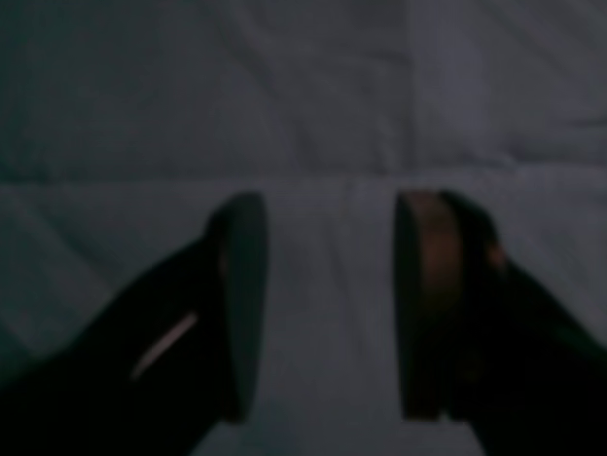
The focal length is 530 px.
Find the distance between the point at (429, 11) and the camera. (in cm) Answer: about 19.0 centimeters
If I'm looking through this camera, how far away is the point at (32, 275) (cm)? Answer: about 18.2 centimeters
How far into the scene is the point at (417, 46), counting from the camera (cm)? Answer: about 18.8 centimeters
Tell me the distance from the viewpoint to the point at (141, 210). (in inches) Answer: about 7.2 inches
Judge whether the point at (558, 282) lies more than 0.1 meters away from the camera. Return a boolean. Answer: true
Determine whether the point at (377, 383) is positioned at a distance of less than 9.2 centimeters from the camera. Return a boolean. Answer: false
